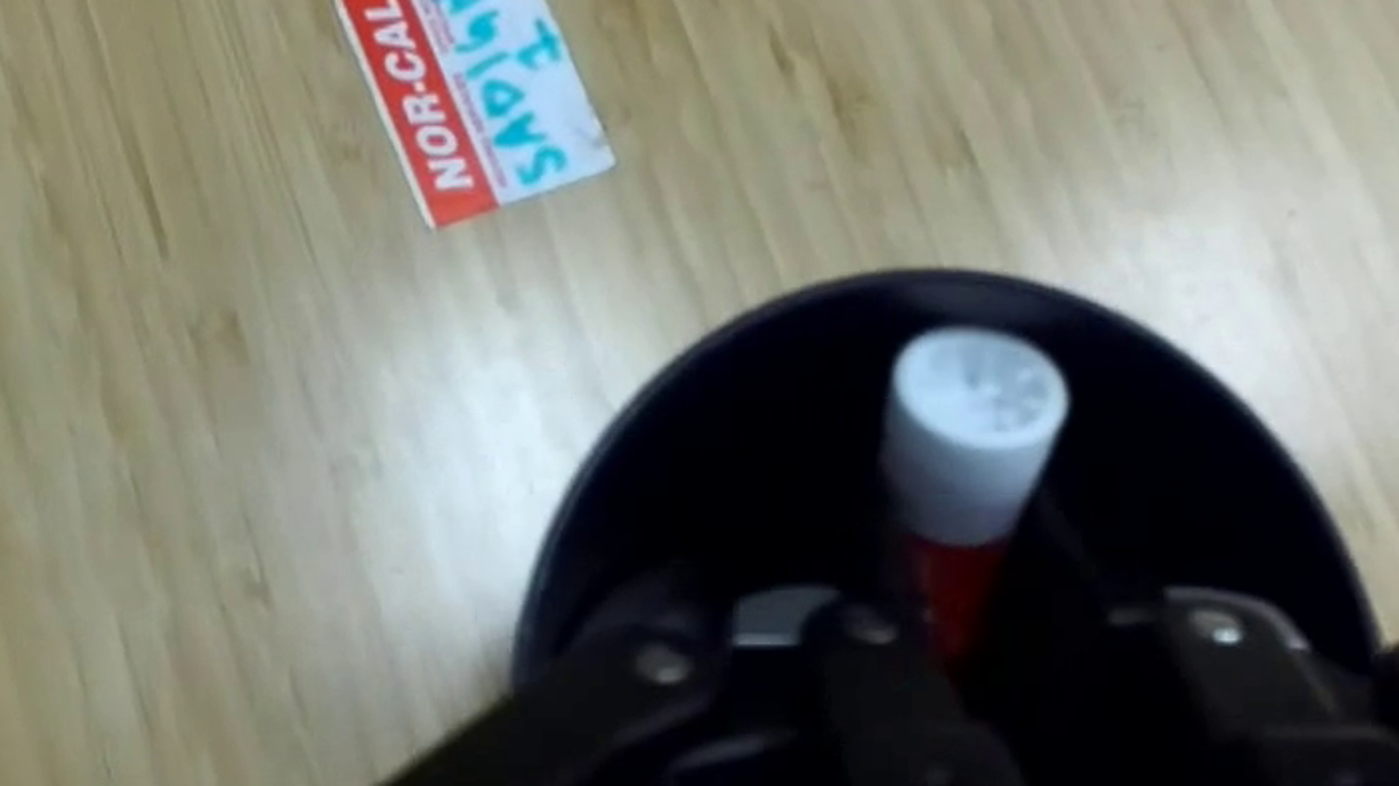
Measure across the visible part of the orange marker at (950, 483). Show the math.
Physical span: about 1.6 cm
Endpoints: (880, 455), (1022, 512)
Span in pixels = sqrt((1022 - 880)^2 + (512 - 455)^2) = 153 px
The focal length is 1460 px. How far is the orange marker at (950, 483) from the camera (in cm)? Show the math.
Distance = focal length * physical span / span in pixels = 1460 * 1.6 / 153 = 15.3 cm
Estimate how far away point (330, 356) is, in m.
0.257
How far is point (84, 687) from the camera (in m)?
0.238
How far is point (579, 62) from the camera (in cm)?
27.9
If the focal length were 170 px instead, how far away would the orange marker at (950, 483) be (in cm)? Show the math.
Distance = focal length * physical span / span in pixels = 170 * 1.6 / 153 = 1.8 cm
